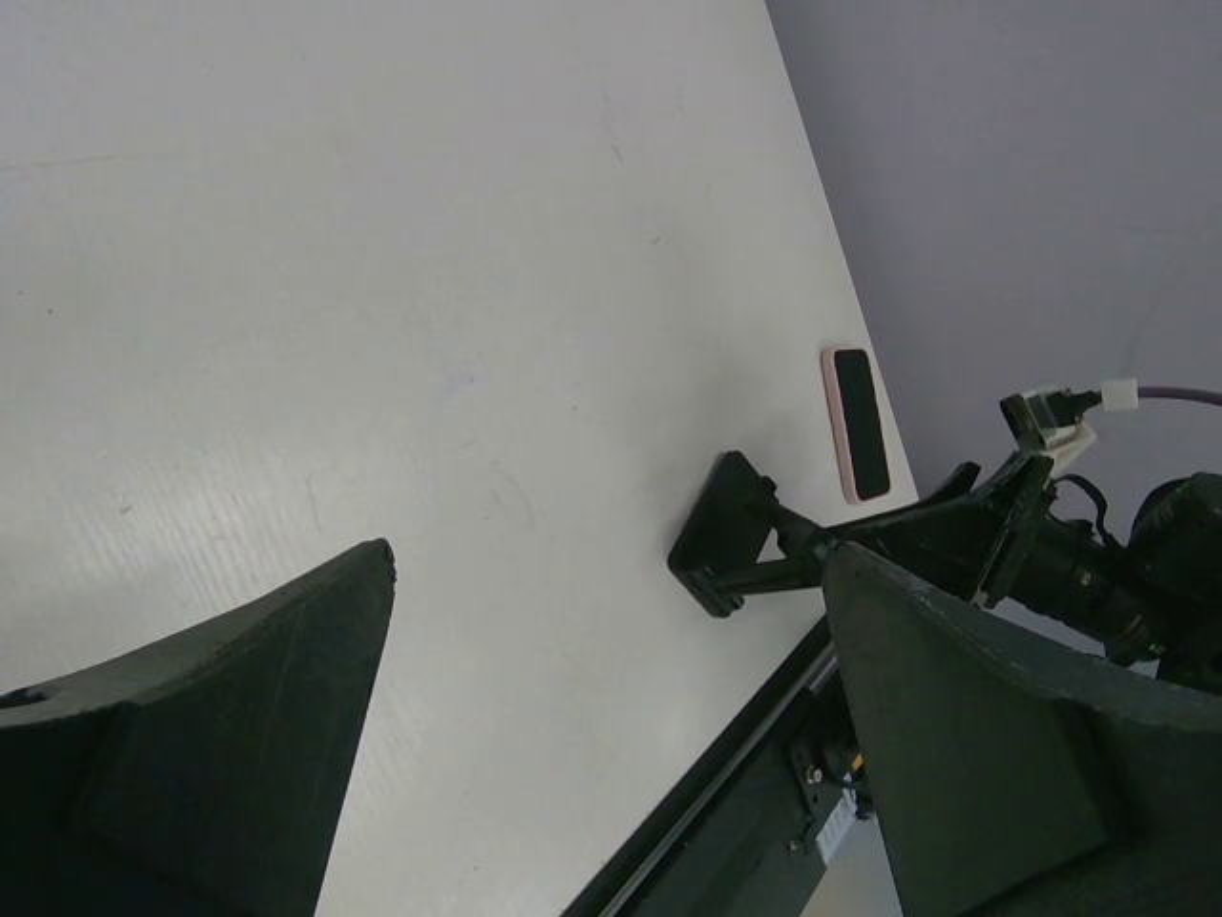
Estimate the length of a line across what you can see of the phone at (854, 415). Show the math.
Real size ≈ 14.6 cm
Endpoints: (843, 348), (869, 499)
Apparent size = √((869 - 843)² + (499 - 348)²) = 153 px
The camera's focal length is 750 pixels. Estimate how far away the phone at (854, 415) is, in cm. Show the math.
Distance = focal length × real size / apparent size = 750 × 14.6 / 153 = 71.6 cm
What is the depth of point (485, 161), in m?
0.457
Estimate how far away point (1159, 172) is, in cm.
62.3
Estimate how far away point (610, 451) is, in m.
0.500
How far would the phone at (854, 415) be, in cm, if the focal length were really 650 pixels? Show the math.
Distance = focal length × real size / apparent size = 650 × 14.6 / 153 = 62.0 cm
